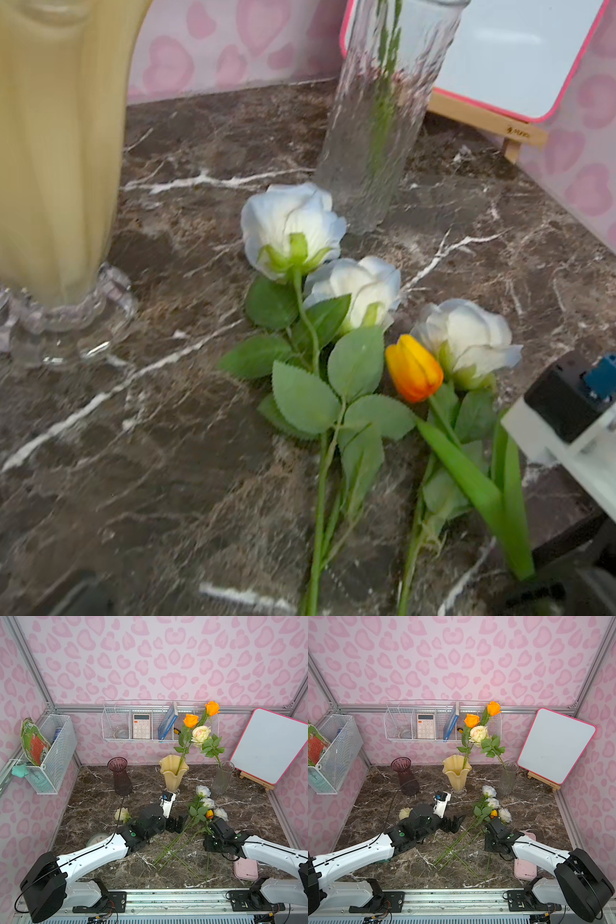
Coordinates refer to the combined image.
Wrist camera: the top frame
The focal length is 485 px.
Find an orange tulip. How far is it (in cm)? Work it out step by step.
Position in the image: (414, 369)
Opposite edges: (392, 344), (432, 395)
Apparent size = sqrt((432 - 392)^2 + (395 - 344)^2) = 65 px
Actual size: about 4.3 cm
Depth = focal length * actual size / apparent size = 485 * 4.3 / 65 = 32.1 cm
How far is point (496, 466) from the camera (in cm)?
32.4
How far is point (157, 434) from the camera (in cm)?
30.9
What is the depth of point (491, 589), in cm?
30.5
